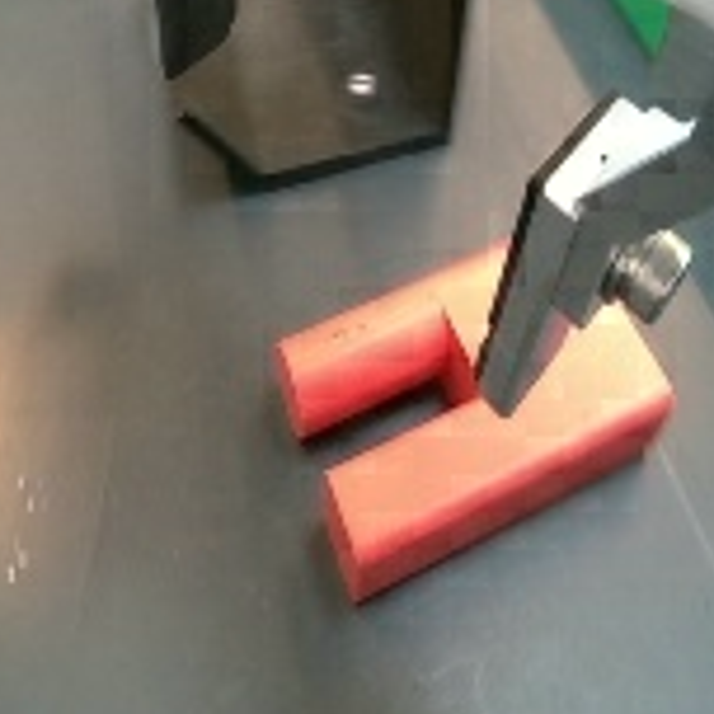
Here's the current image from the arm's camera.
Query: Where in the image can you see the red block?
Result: (476, 425)
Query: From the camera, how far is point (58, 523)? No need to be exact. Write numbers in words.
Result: Twenty-two centimetres
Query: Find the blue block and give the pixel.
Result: No blue block in view
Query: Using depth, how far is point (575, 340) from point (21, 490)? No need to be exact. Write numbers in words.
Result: Seventeen centimetres
